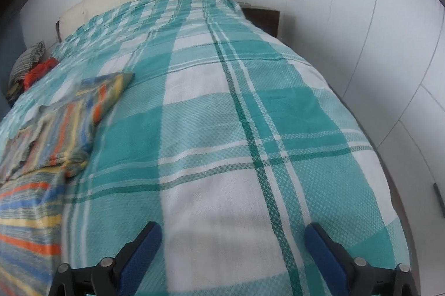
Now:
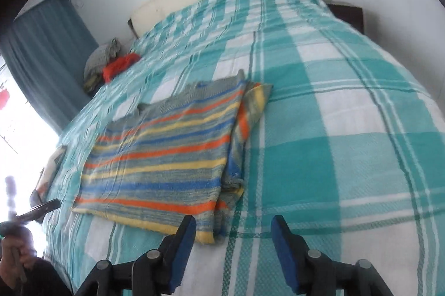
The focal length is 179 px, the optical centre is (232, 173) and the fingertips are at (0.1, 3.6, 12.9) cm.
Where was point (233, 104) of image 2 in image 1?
[94, 94]
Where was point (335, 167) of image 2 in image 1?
[161, 129]
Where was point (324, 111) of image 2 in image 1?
[168, 86]
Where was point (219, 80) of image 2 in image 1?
[100, 76]
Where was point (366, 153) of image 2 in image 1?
[196, 112]
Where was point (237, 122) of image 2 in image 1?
[93, 107]
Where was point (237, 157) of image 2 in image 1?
[87, 135]
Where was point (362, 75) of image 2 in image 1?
[224, 52]
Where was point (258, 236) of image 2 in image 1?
[88, 199]
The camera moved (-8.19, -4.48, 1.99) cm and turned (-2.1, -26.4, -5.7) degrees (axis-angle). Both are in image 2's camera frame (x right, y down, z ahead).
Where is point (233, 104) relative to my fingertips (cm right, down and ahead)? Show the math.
Match in image 1: (94, 94)
Lens distortion: too large to triangulate
Estimated depth ≈ 22.0 cm
Right of the camera ≈ 0.2 cm
Down from the camera ≈ -8.9 cm
From the fingertips = (right, down, depth) - fingertips = (0.2, -8.9, 22.0) - (0.1, 3.6, 12.9) = (0.1, -12.5, 9.1) cm
Between the fingers? no
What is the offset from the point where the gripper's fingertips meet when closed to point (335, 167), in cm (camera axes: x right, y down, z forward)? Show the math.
Match in image 1: (161, 129)
Lens distortion: too large to triangulate
Estimated depth ≈ 14.6 cm
Right of the camera ≈ 9.5 cm
Down from the camera ≈ -0.5 cm
From the fingertips = (right, down, depth) - fingertips = (9.5, -0.5, 14.6) - (0.1, 3.6, 12.9) = (9.4, -4.1, 1.7) cm
Between the fingers? no
